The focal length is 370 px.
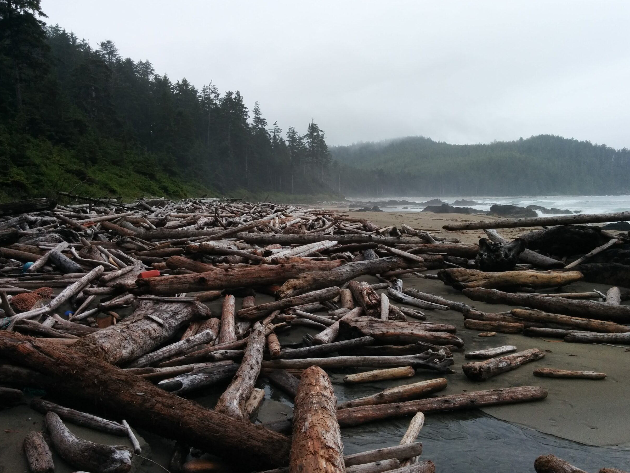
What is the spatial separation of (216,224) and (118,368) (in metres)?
9.75

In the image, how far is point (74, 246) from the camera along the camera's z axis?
7.97 m

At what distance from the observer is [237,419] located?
2.70 metres

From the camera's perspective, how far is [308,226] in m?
14.5

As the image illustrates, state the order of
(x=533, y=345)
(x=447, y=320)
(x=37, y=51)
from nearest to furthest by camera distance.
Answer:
(x=533, y=345) → (x=447, y=320) → (x=37, y=51)

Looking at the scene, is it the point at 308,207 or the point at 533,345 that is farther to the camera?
the point at 308,207

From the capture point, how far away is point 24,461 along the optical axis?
7.78 feet

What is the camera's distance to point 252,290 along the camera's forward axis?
6.31 m

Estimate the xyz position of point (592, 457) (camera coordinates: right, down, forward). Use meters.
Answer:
(2.20, 1.75, 2.92)

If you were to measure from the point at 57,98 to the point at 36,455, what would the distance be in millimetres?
40523

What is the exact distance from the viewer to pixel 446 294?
7372mm

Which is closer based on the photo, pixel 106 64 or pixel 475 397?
pixel 475 397

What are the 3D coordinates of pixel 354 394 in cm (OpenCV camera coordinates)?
(42, 165, 386)

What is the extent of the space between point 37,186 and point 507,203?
253 feet

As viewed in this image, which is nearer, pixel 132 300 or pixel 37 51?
pixel 132 300

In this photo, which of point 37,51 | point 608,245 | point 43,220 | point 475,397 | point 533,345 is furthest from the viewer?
point 37,51

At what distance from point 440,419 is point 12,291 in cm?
587

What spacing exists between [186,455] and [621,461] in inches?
131

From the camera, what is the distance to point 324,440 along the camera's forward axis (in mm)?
2189

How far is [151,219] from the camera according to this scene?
480 inches

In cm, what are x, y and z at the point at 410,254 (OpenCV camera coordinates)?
(239, 45, 912)

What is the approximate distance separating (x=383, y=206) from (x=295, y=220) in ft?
156

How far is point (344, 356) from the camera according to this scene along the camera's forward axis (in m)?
4.30
